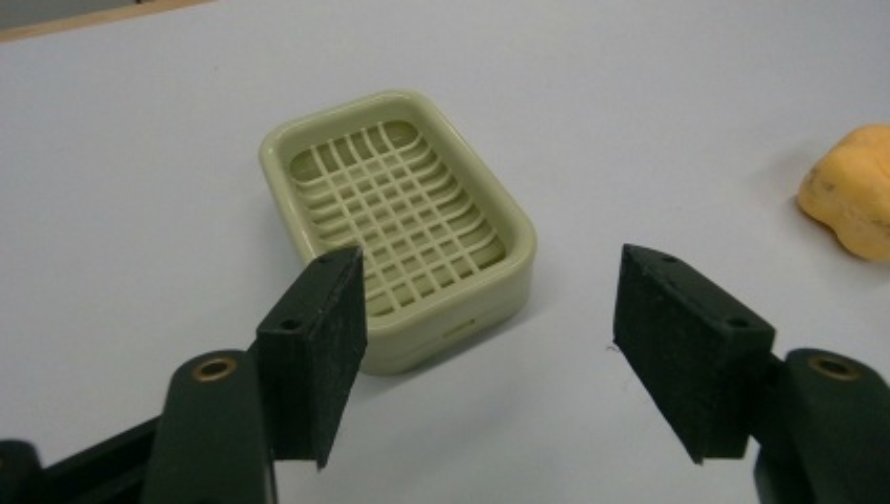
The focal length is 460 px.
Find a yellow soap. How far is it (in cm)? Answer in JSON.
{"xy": [844, 185], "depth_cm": 19.5}
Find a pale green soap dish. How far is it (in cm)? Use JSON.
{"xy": [385, 185], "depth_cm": 21.1}
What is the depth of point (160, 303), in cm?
19.5
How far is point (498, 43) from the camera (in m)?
0.308
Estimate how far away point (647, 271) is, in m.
0.089
